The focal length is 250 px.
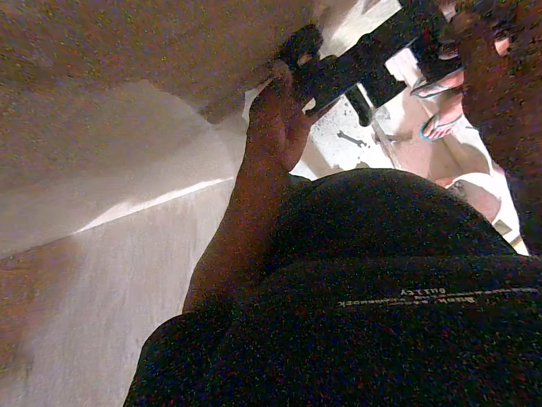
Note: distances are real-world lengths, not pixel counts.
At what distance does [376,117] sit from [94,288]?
133.5 cm

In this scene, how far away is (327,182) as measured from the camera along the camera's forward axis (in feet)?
1.252

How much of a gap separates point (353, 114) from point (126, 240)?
1.196 m

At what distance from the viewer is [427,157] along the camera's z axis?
4.212ft

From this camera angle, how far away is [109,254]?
0.396 m

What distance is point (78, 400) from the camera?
0.292 m

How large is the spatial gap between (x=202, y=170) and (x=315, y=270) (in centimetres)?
46.8

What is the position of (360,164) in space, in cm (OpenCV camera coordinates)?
(48.0, -21.1, 133.7)

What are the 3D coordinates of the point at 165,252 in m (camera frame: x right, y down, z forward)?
(-0.220, 0.103, 0.521)

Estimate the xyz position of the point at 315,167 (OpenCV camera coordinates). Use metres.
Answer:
(0.246, -0.199, 1.363)

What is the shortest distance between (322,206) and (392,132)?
1.145 m

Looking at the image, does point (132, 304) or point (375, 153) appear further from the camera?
point (375, 153)

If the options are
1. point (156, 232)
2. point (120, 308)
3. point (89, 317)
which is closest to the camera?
point (89, 317)

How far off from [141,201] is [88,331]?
10.14 inches

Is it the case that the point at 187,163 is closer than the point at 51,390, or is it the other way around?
the point at 51,390

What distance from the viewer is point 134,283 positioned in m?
0.416

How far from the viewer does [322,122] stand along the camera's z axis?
1.294 metres

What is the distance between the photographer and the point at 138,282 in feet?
1.388

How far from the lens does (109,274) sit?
0.378 metres

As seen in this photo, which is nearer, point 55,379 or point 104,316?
point 55,379

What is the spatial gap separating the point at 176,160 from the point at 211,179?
0.435 feet

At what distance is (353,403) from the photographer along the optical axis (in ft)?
0.997

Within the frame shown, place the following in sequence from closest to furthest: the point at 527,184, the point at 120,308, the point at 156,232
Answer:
the point at 527,184
the point at 120,308
the point at 156,232
